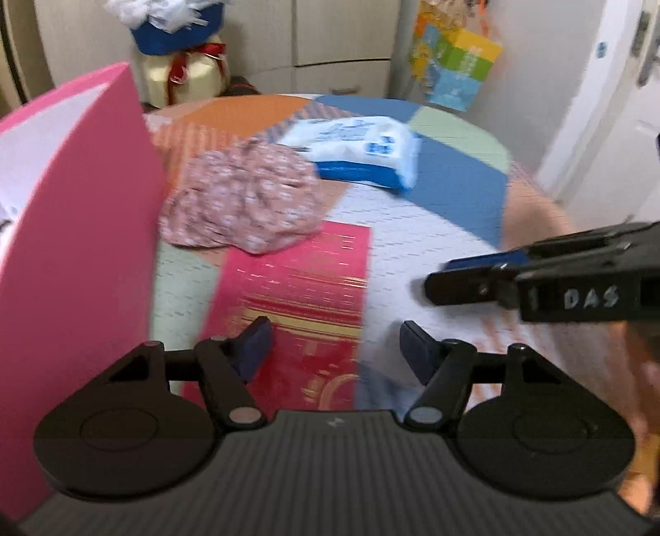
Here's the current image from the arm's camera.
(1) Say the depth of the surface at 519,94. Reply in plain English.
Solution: Maybe 49.3 centimetres.
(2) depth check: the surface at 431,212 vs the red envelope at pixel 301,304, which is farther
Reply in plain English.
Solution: The surface at 431,212 sits farther back.
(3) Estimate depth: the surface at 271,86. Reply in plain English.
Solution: Roughly 81.7 centimetres from the viewpoint.
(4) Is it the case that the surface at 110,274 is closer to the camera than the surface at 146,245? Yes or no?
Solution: Yes.
